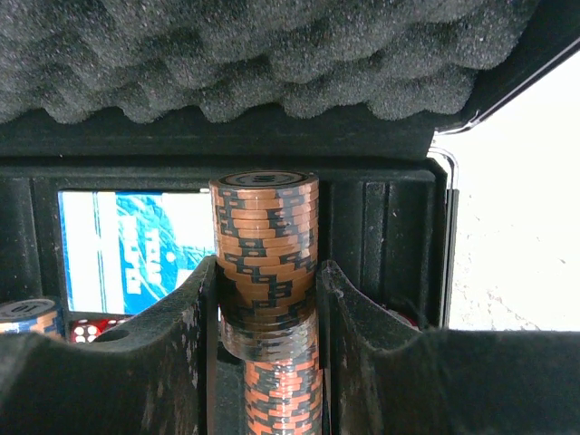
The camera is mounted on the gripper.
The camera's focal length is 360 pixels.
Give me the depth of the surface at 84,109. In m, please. 0.142 m
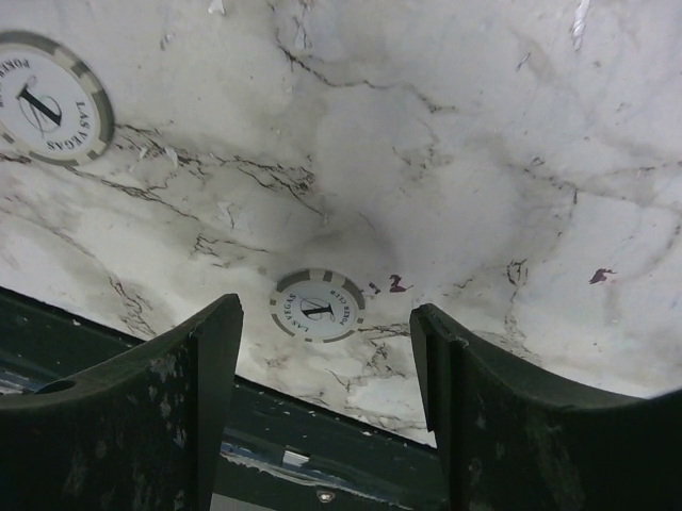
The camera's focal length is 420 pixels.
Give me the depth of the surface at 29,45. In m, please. 0.117 m
